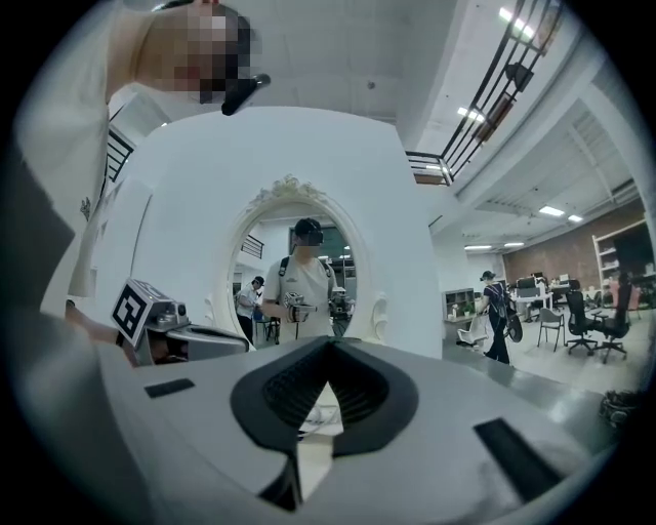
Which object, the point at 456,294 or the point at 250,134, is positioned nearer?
the point at 250,134

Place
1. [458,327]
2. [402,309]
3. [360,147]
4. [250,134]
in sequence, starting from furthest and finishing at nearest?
[458,327] → [250,134] → [360,147] → [402,309]

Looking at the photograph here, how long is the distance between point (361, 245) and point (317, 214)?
0.203m

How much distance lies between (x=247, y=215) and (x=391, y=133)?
790mm

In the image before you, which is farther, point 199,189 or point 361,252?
point 199,189

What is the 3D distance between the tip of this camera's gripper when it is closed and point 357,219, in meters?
0.433

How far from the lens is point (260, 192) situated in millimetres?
526

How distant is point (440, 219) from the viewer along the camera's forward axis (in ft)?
8.924

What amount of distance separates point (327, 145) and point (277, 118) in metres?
0.455

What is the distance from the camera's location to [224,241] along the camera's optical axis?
520mm

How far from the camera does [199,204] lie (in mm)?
590

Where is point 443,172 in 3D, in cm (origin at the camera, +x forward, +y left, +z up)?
(237.3, -221.9, 167.6)

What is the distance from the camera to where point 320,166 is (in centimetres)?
55.6

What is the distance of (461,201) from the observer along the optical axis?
2.039 m

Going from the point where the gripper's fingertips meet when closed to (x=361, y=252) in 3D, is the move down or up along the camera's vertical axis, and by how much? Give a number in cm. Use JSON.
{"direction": "up", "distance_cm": 7.2}

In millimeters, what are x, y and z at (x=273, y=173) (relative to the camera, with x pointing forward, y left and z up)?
(573, 230, 353)

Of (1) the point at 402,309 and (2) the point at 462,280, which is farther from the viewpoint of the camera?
(2) the point at 462,280

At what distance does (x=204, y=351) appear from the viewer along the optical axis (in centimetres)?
14.0

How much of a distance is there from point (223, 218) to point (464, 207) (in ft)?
10.338

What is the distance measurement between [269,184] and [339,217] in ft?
1.049

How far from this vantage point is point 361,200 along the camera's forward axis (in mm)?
510

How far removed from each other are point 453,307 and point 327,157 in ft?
13.420

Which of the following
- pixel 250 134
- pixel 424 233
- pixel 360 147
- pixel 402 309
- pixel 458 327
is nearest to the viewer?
pixel 402 309

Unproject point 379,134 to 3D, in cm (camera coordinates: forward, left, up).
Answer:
(62.4, -25.1, 61.4)

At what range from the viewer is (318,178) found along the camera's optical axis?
531mm

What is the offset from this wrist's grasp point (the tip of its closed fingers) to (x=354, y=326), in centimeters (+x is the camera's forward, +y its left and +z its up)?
(31.4, -7.9, -14.1)

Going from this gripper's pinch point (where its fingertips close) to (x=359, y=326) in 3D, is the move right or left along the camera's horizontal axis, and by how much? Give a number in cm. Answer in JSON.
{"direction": "right", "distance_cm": 9.3}
